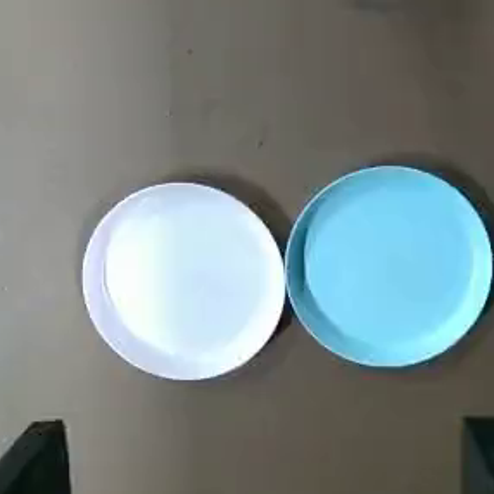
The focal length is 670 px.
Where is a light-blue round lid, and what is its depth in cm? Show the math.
Position in the image: (391, 247)
Opposite edges: (316, 338), (461, 193)
Apparent span = √((461 - 316)² + (338 - 193)²) = 205 px
True span ≈ 18.6 cm
Depth = focal length · true span / apparent span = 670 · 18.6 / 205 = 60.8 cm
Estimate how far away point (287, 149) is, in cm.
59.8
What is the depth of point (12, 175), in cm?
61.1
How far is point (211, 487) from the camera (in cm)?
65.1
